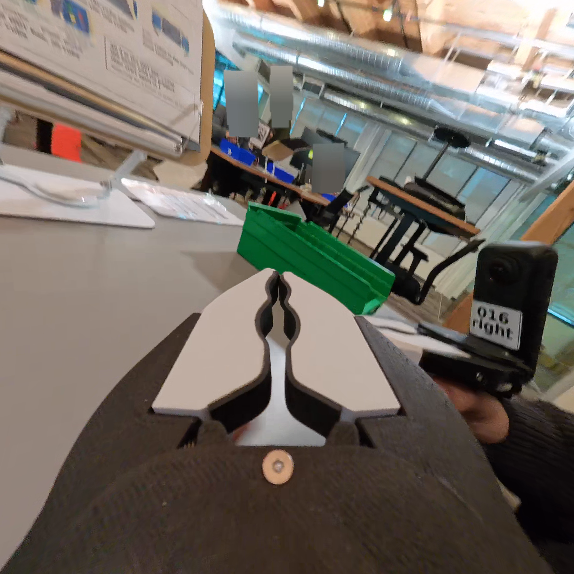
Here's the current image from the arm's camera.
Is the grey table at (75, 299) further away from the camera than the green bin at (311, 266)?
No
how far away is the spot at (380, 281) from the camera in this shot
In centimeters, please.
I'd say 57.8 cm.
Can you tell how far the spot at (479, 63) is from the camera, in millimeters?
Its depth is about 4011 mm.
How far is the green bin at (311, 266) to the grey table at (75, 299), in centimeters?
roughly 31.6 cm
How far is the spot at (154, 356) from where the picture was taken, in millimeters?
77 mm or so.
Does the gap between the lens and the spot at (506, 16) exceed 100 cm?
Yes
